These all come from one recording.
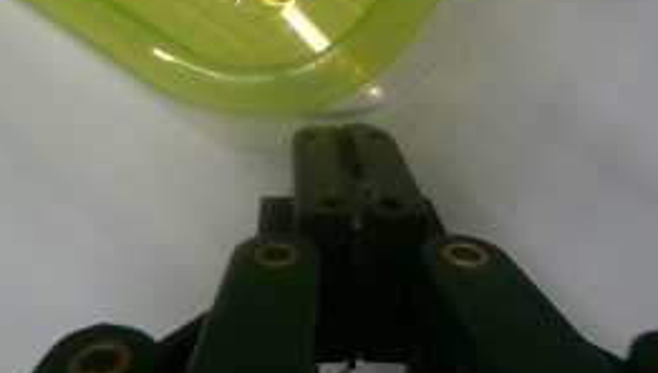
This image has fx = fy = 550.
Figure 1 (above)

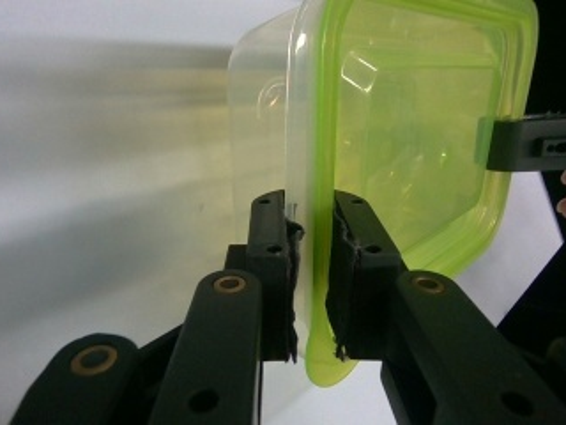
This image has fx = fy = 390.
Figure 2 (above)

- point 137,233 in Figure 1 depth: 0.11 meters.
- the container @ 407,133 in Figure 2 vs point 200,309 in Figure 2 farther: The container @ 407,133 in Figure 2.
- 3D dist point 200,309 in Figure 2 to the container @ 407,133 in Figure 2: 0.15 meters.
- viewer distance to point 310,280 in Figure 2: 0.09 meters.
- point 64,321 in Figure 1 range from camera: 0.10 meters.
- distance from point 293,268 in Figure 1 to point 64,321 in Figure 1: 0.06 meters.
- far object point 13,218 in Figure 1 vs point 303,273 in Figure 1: Point 13,218 in Figure 1.
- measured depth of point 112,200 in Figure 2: 0.13 meters.
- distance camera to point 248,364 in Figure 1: 0.05 meters.
